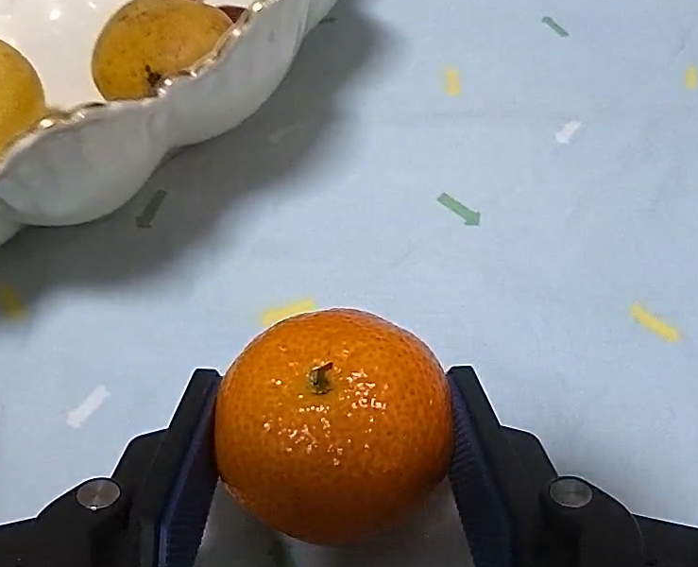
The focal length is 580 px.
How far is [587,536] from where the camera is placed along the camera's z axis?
6.9 centimetres

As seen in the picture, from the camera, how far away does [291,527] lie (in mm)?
97

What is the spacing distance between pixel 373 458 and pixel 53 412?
9.9cm

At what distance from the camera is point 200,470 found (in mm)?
92

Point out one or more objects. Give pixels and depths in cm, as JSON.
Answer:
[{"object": "orange", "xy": [332, 424], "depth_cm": 9.3}]

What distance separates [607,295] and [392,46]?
0.132 metres

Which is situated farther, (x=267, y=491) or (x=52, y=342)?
(x=52, y=342)

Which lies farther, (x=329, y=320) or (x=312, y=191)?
(x=312, y=191)

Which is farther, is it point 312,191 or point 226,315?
point 312,191

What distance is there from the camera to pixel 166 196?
0.184 meters

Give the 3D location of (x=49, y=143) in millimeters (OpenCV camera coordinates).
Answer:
(-62, -28, 106)

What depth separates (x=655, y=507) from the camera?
0.378 ft

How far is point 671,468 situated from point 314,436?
0.089 meters

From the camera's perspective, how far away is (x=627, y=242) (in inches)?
6.14

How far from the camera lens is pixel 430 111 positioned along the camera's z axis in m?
0.195

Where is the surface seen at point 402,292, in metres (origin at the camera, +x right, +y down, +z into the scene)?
(0.014, 0.002, 0.157)

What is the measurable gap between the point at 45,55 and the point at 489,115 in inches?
7.99

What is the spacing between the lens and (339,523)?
0.307ft
